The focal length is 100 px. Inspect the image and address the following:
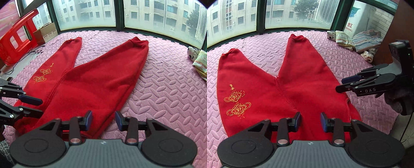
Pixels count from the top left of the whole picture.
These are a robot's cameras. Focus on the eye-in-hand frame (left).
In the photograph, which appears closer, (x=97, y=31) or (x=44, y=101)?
(x=44, y=101)

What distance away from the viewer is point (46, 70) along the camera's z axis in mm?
307

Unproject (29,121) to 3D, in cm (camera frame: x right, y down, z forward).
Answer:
(-17.5, 7.5, 17.0)

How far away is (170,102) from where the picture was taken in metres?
0.182

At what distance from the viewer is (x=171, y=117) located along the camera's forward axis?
16.0 centimetres

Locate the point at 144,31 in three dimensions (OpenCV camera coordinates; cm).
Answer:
(25.8, -36.4, 47.8)

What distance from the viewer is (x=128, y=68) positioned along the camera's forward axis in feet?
0.803

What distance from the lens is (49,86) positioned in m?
0.240

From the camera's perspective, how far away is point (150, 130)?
0.214 ft

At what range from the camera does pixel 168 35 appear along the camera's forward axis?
42.6 cm

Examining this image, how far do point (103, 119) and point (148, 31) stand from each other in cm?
59.0

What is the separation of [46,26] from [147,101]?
2.907 ft

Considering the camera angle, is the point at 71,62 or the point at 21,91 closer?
the point at 21,91

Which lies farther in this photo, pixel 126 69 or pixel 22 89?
pixel 22 89

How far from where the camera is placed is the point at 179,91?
19.6 centimetres

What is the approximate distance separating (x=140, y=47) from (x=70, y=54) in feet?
0.890

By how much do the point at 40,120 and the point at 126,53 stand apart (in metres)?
0.309
